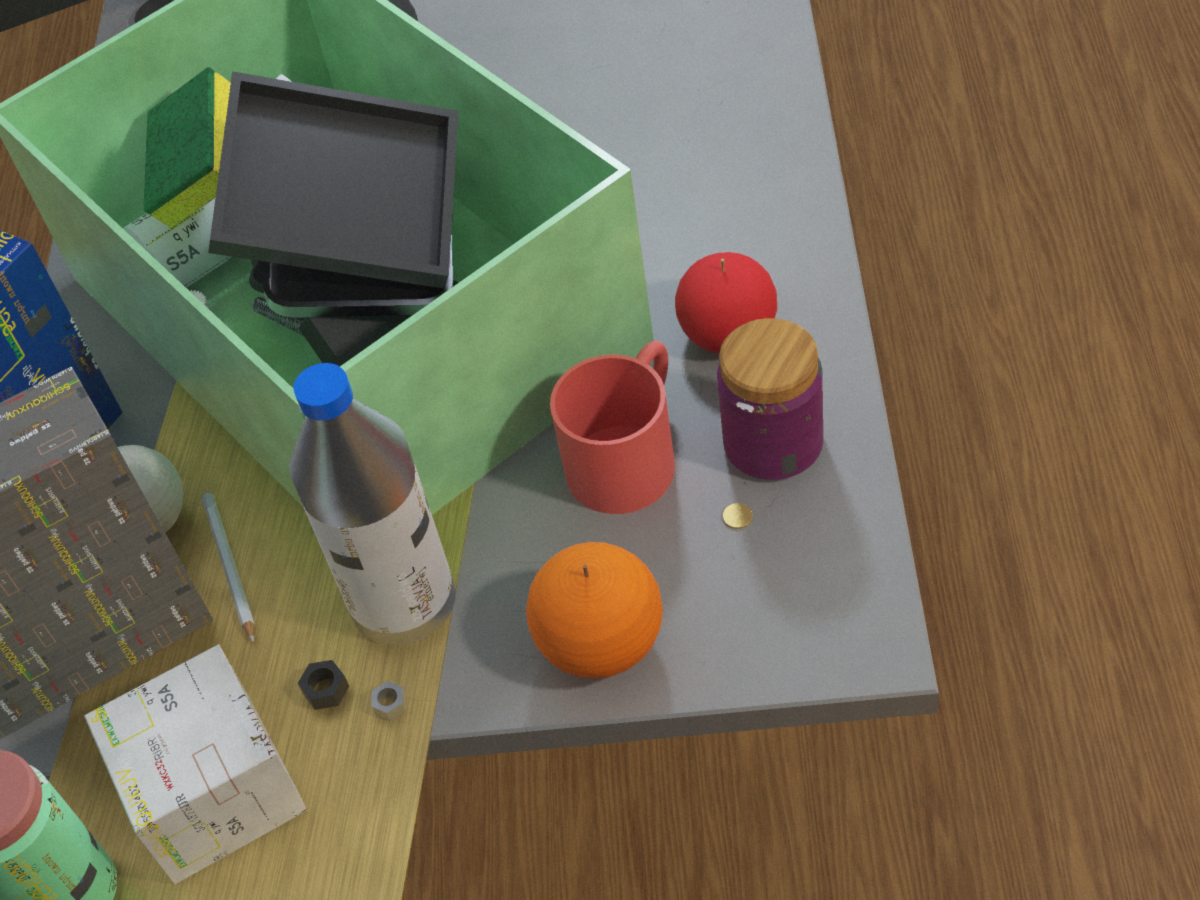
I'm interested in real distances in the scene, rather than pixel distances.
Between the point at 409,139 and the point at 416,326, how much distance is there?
18.4cm

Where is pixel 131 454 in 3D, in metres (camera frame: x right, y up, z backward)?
(-0.307, -0.003, -1.116)

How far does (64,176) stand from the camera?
3.707ft

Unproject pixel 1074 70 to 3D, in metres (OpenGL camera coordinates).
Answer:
(0.672, 0.537, -2.415)

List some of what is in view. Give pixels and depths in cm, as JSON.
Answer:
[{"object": "nut", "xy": [318, 675], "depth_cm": 106.4}, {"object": "tray", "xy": [335, 181], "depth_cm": 111.3}]

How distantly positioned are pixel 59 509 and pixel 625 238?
1.288 feet

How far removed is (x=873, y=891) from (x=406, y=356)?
0.940 meters

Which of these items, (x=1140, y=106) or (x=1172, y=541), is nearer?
(x=1172, y=541)

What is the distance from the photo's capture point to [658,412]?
3.525ft

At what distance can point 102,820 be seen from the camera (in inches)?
40.44

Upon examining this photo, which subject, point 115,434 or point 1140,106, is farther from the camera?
point 1140,106

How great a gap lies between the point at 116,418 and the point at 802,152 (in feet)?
1.804

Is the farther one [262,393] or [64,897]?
[262,393]

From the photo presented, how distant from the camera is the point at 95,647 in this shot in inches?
41.76

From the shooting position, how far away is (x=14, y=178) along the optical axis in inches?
99.82

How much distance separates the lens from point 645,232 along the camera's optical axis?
1277 mm

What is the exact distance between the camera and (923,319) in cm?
216.7

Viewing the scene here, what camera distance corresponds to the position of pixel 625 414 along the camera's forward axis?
1152 mm
